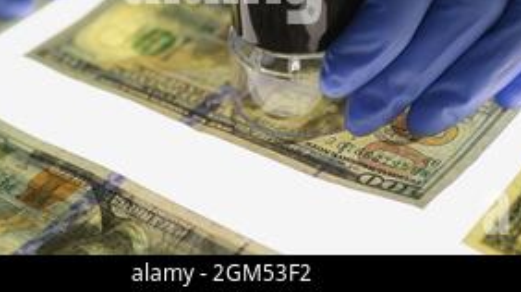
Input: Depth reading at the magnifier lens?
1: 346 mm 2: 246 mm 3: 486 mm
Output: 3
Input: Taking depth into account, what's the distance between the dollar banknote at x=211, y=104 and the magnifier lens at x=292, y=10?
1: 163 mm 2: 74 mm 3: 34 mm
Output: 2
Input: Check whether the distance from the camera to the dollar banknote at x=211, y=104 exceeds 300 mm.
1: Yes 2: No
Output: 1
Input: Can you tell how far pixel x=6, y=82 is from the camera?
1: 1145 mm 2: 570 mm
Output: 2
Input: Distance from pixel x=6, y=82 to pixel x=431, y=108?
1: 151 mm 2: 20 mm 3: 39 mm 4: 77 mm
Output: 1
